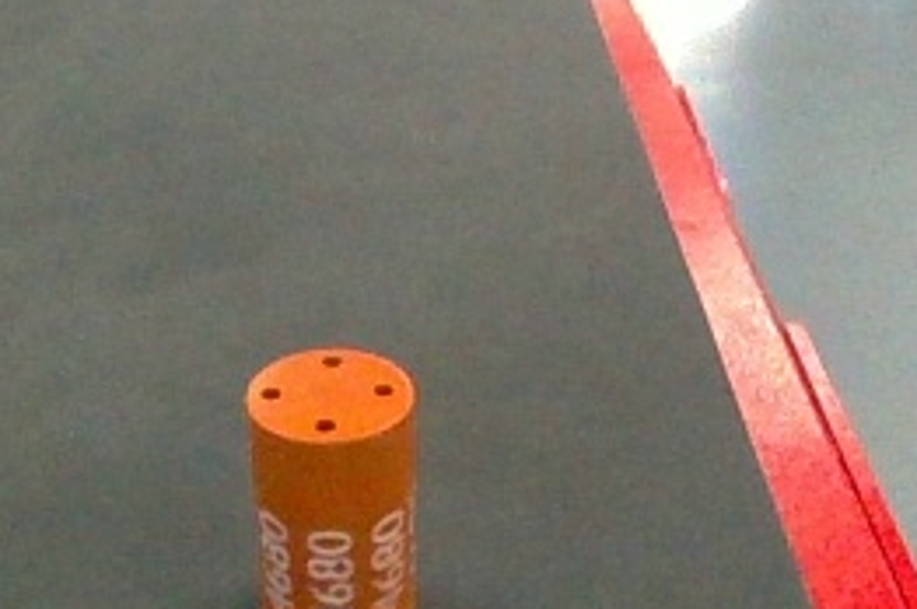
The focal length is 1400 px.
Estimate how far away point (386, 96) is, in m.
0.790
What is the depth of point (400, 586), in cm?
38.9
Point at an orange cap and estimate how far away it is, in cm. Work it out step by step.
Position in the image: (334, 407)
Endpoints: (257, 507), (414, 507)
Span in the image = 414 − 257 = 157 px
True span ≈ 4.2 cm
Distance from the camera = focal length × true span / span in the image = 1400 × 4.2 / 157 = 37.5 cm
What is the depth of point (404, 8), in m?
0.922
